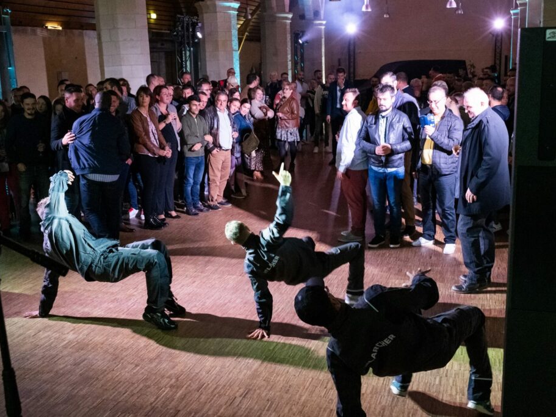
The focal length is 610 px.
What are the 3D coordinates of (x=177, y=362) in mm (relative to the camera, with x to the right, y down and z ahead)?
(-660, 1007, 4018)

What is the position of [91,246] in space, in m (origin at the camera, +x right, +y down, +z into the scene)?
(-1.34, 0.28, 4.39)

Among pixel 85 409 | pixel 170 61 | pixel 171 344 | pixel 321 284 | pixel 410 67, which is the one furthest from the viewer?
pixel 410 67

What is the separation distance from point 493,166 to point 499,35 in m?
20.6

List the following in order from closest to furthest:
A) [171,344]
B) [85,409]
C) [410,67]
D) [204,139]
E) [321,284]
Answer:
[321,284], [85,409], [171,344], [204,139], [410,67]

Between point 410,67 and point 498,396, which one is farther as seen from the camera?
point 410,67

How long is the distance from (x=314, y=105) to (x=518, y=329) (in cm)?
1123

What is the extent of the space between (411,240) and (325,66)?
19950 millimetres

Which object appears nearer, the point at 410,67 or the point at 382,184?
the point at 382,184

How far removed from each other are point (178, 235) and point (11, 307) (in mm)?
2369

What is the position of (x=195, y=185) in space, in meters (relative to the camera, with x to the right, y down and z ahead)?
(-1.10, -0.30, 8.20)

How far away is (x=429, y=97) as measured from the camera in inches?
230

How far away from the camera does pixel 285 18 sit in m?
17.1

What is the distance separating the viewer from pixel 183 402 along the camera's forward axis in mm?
3505

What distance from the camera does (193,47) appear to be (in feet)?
56.0

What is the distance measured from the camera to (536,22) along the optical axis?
10.8m

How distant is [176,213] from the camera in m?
8.04

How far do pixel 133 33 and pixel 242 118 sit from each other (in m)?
2.77

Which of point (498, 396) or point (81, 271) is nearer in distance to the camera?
point (498, 396)

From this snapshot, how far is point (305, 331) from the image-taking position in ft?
14.4

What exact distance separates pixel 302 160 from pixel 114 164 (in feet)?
20.4

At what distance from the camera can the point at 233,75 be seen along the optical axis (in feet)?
40.8

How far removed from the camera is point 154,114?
23.9ft
